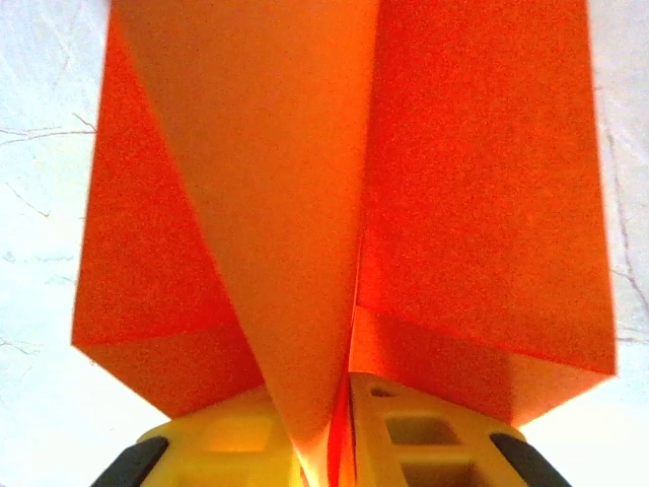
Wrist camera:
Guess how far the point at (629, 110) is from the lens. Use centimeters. 6.4 centimeters
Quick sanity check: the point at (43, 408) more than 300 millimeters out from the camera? No
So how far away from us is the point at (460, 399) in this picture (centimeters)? 7.1 centimeters
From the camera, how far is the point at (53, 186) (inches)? 4.6 inches
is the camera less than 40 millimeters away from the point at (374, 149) No
